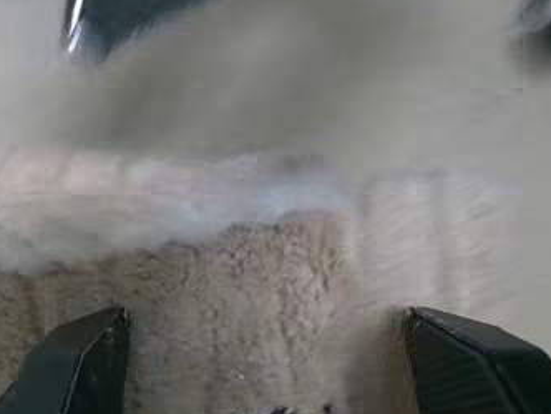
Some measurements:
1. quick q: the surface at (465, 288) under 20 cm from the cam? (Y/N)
Y
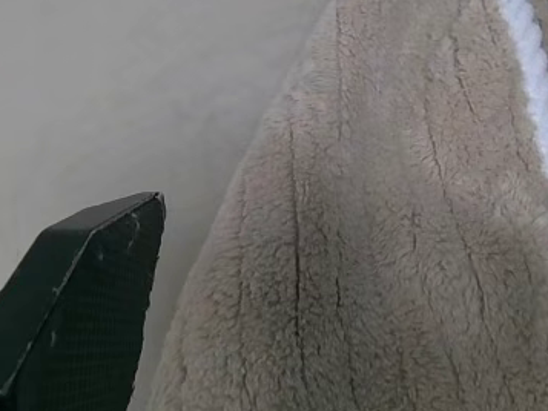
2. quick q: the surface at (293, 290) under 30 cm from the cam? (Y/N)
Y
